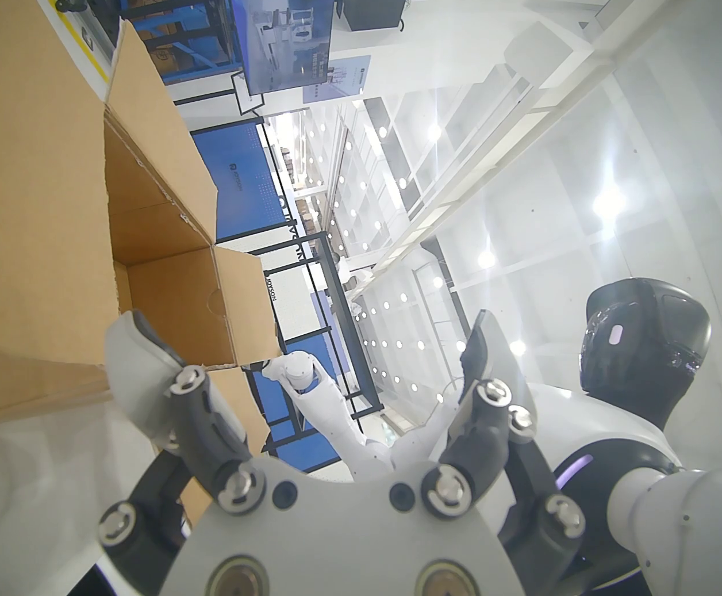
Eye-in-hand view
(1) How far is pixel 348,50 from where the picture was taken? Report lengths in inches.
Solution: 116.2 inches
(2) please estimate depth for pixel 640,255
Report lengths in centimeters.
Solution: 430.3 centimeters
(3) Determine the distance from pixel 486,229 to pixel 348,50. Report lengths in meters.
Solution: 4.053 meters
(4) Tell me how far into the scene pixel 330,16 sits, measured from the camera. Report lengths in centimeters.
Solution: 210.9 centimeters
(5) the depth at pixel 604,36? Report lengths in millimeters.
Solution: 3582 millimeters
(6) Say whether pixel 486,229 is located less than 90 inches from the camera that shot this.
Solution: No
